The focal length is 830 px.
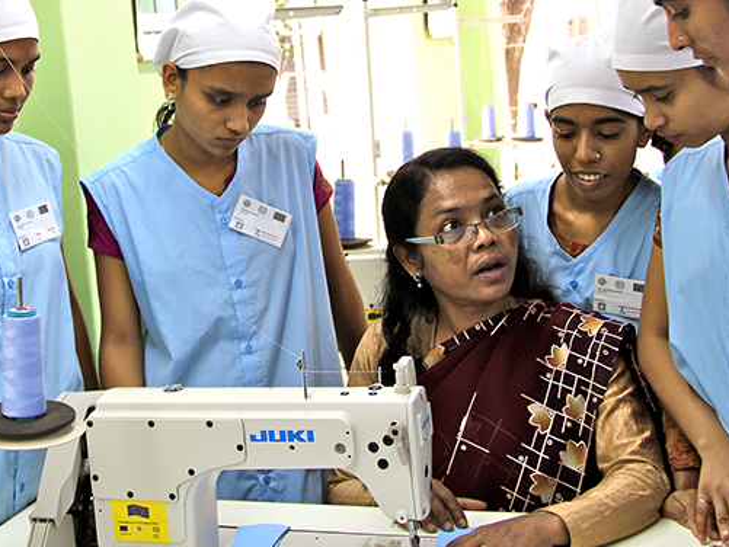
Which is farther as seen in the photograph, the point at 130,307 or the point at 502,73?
the point at 502,73

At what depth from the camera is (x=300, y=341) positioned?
1.81 meters

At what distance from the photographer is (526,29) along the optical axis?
5.93 m

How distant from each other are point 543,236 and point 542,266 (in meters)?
0.07

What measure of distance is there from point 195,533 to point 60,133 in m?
1.44

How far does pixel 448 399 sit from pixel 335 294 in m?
0.45

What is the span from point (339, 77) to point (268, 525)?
4277mm

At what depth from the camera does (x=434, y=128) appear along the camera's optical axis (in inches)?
249

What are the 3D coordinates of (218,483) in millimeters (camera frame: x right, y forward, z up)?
(-304, 1741, -440)

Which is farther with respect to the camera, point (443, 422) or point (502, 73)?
point (502, 73)

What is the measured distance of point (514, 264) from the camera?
1.78 meters

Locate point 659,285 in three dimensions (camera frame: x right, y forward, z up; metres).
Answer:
(0.58, 1.62, -0.02)

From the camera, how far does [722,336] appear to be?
1464 mm

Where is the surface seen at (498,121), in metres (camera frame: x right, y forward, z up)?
(1.01, 6.25, 1.14)

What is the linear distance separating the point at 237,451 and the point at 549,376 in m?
0.67

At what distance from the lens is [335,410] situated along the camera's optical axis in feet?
4.08

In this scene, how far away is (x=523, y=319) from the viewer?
1.75m

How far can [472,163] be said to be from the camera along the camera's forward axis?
184cm

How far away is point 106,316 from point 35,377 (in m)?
0.66

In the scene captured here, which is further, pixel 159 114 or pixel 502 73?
pixel 502 73

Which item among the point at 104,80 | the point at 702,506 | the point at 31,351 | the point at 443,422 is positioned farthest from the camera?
the point at 104,80

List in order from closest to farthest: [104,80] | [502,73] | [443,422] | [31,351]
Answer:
[31,351]
[443,422]
[104,80]
[502,73]

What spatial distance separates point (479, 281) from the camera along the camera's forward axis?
175 centimetres
